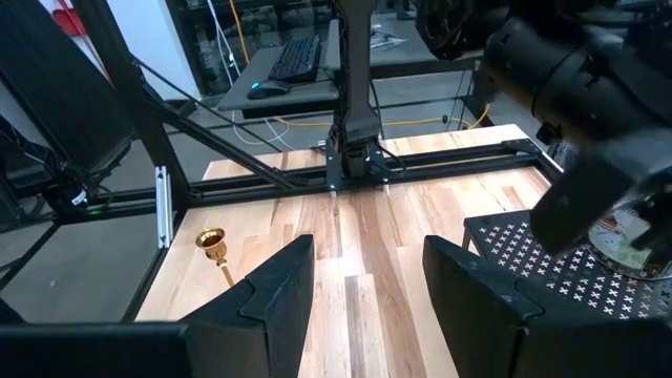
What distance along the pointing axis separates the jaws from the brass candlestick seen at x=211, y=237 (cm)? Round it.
approximately 25 cm
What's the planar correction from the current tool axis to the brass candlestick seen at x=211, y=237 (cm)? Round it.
16 cm to the left and 13 cm down
